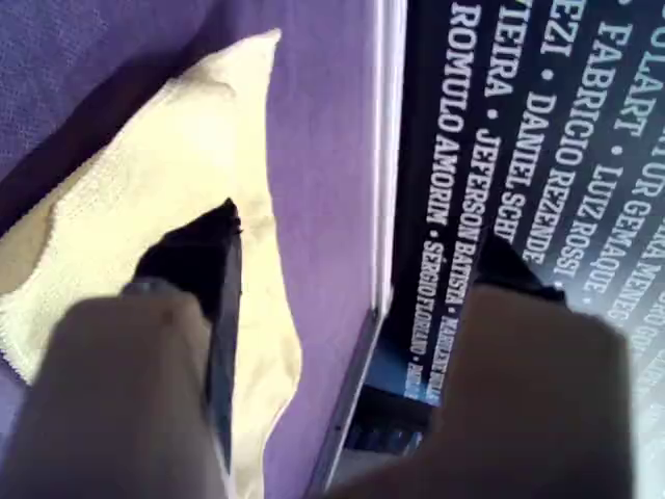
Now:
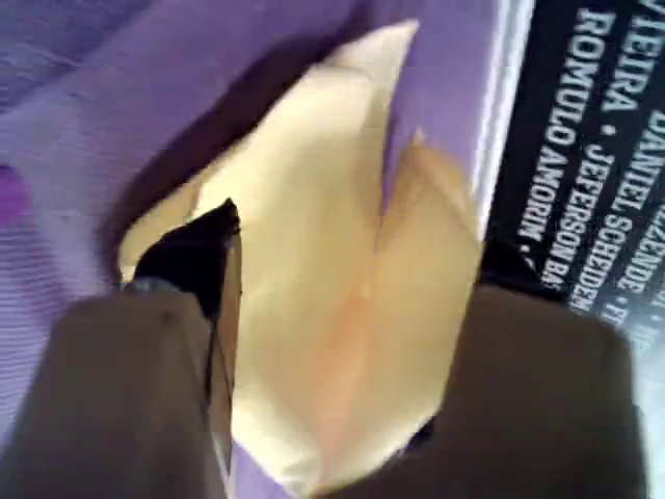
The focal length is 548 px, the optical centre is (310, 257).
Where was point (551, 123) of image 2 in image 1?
[441, 112]
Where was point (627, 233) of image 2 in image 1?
[522, 208]
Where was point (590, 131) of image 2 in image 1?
[476, 116]
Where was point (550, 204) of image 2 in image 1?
[450, 189]
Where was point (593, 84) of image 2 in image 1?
[472, 73]
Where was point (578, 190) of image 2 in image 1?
[473, 173]
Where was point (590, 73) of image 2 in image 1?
[468, 62]
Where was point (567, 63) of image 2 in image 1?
[447, 55]
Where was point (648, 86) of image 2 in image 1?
[519, 71]
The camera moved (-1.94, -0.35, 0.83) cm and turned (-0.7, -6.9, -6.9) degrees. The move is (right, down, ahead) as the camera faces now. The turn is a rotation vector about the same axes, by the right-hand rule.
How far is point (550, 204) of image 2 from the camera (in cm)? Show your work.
Match in image 1: (450, 189)
Lens distortion: small
With the camera's turn undone = (450, 189) rotated by (0.7, 6.9, 6.9) degrees = (531, 201)
Shift in x = 531 − 550 = -19 px
Pixels from centre = 531 − 310 = 221 px
Depth = (focal length × move right − pixels from centre × move ahead) / shift = (548 × (-1.94) − 221 × 0.83) / (-19) = (-1063.12 − 183.43) / (-19) = -1246.55 / (-19) = 65.6 cm
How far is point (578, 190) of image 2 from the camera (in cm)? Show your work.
Match in image 1: (473, 173)
Lens distortion: small
With the camera's turn undone = (473, 173) rotated by (0.7, 6.9, 6.9) degrees = (558, 187)
Shift in x = 558 − 578 = -20 px
Pixels from centre = 558 − 310 = 248 px
Depth = (focal length × move right − pixels from centre × move ahead) / shift = (548 × (-1.94) − 248 × 0.83) / (-20) = (-1063.12 − 205.84) / (-20) = -1268.96 / (-20) = 63.4 cm
